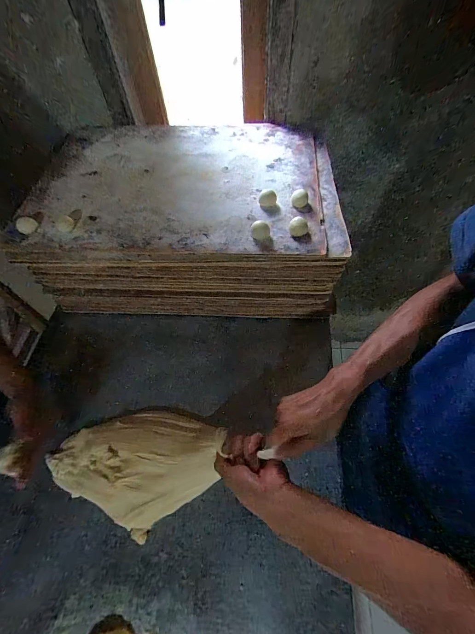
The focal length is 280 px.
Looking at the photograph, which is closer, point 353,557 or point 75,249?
point 353,557

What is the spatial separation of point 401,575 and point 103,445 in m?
0.446

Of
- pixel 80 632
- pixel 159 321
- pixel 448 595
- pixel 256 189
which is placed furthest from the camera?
pixel 159 321

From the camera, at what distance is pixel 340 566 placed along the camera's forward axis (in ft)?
1.050

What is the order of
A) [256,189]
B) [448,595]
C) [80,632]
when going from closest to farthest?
[448,595], [80,632], [256,189]

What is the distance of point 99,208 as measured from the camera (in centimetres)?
56.3

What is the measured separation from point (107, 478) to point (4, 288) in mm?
432

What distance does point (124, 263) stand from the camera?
1.696ft

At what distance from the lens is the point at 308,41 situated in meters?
0.512

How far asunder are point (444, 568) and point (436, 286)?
1.122ft

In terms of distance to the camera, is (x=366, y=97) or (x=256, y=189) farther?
(x=366, y=97)

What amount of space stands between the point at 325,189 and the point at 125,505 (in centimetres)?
65.9

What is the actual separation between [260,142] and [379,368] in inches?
22.44

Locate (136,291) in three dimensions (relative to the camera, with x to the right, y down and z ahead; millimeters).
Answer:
(-210, -52, 589)

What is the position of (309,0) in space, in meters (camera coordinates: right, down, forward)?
(0.105, -0.460, 0.410)

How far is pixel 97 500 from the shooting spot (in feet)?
1.434

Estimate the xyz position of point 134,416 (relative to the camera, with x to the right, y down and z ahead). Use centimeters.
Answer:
(-19.0, 18.4, 51.9)

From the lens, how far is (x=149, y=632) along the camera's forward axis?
0.374 m

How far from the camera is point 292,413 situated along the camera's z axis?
0.373 meters

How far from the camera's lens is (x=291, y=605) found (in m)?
0.382

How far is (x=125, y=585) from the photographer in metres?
0.404

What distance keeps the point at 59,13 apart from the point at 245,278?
0.621m

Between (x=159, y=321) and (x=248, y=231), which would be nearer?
(x=248, y=231)
